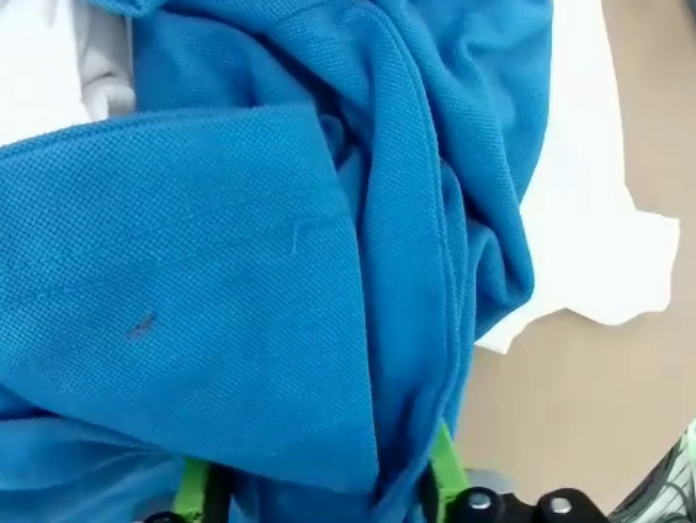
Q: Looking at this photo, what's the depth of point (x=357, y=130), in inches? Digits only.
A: 4.8
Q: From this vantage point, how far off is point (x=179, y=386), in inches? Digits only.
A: 3.8
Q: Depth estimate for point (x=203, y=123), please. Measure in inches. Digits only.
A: 3.5
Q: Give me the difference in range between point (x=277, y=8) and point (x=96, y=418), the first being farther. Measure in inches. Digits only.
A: 0.8
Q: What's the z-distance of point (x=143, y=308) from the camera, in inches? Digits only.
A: 3.6
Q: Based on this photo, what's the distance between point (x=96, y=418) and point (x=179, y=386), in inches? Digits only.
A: 0.7
